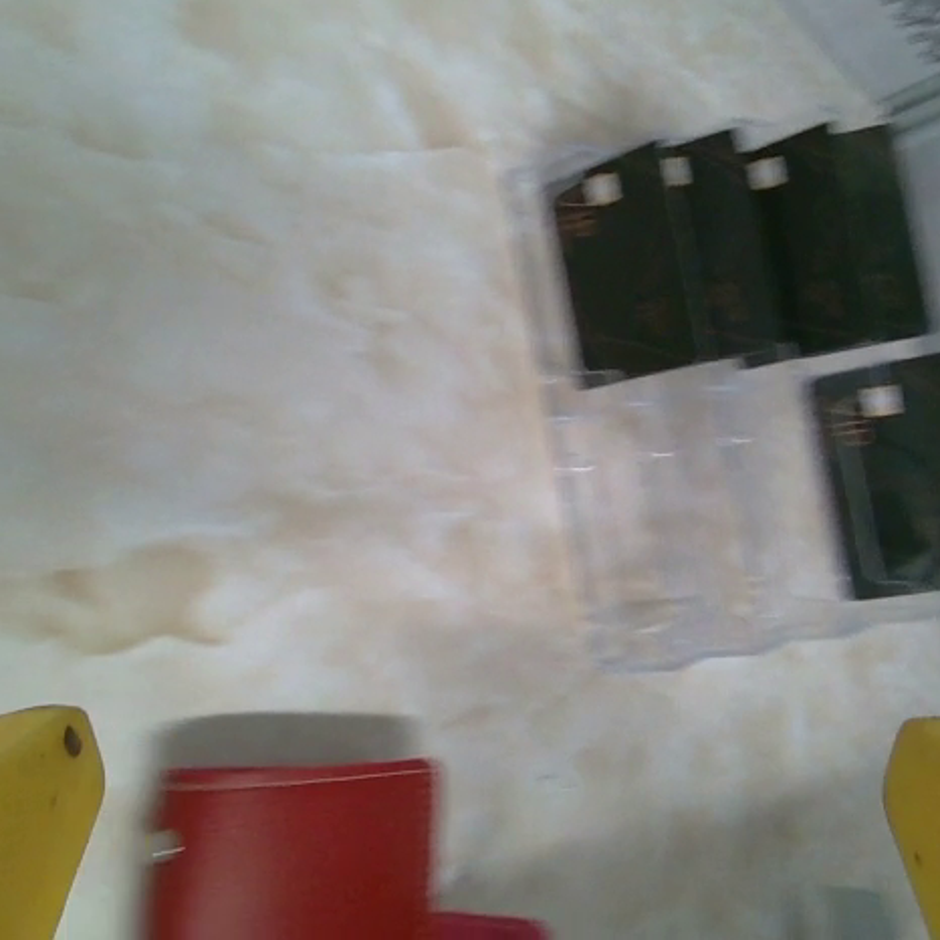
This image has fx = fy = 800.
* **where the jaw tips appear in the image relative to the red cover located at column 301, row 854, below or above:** above
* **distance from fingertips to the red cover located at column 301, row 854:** 5 in
